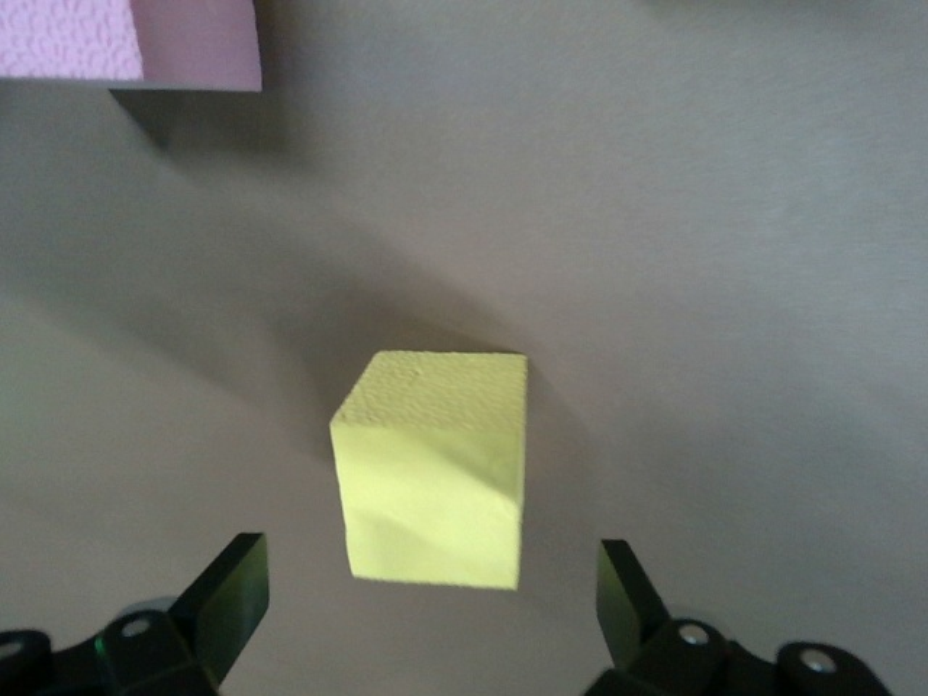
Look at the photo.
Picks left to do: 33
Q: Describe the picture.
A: A yellow block sits on a plain grayish surface between the open black jaws of a gripper, with part of a pink block at the upper left.
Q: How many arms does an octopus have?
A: An octopus has eight arms.
Q: How wide is the yellow block at (431, 467) where the fingers would close on it, in centimeters? Return JSON.
A: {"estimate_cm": 5.9}
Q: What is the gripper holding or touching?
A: Nothing
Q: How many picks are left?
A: There are 33 picks left.
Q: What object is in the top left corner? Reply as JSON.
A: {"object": "pink block"}
